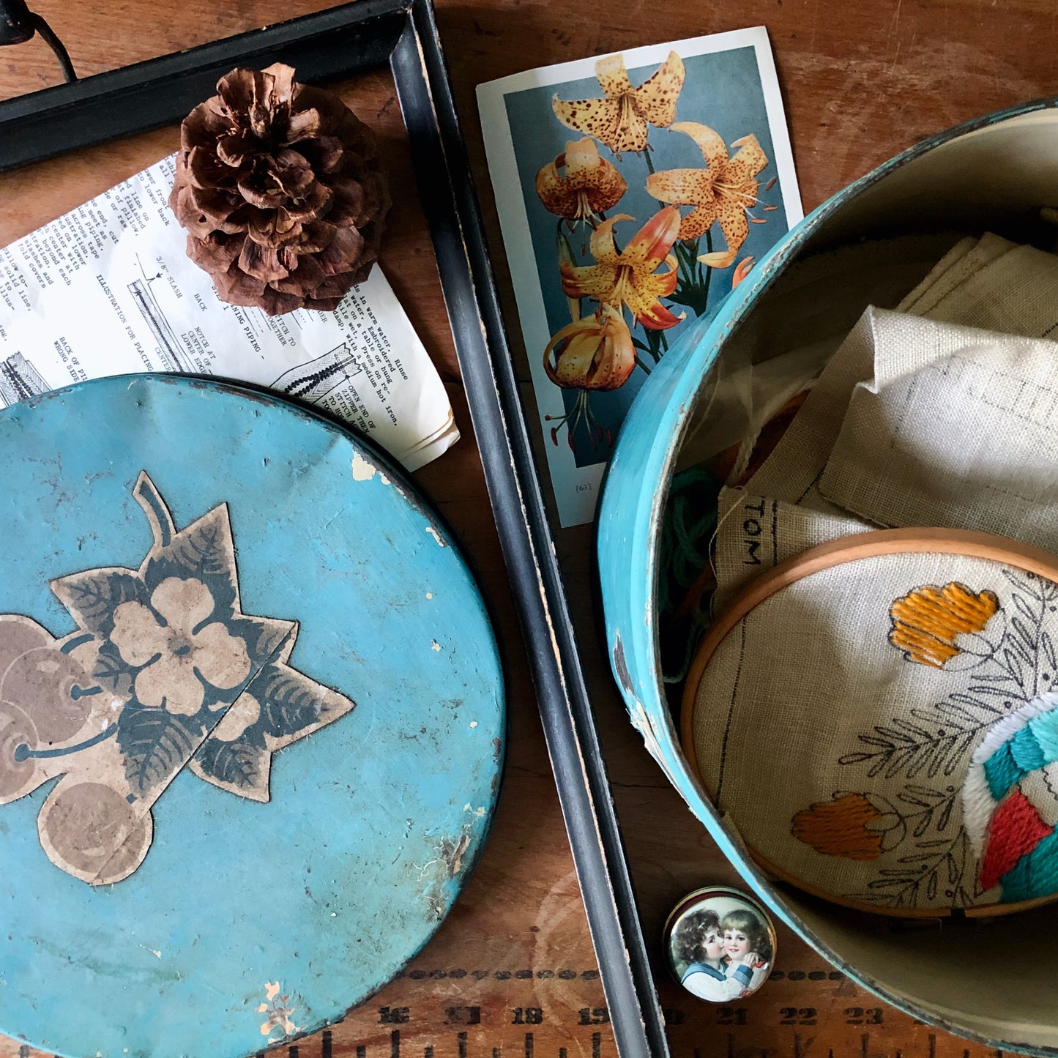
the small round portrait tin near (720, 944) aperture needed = 4cm
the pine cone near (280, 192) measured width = 9cm
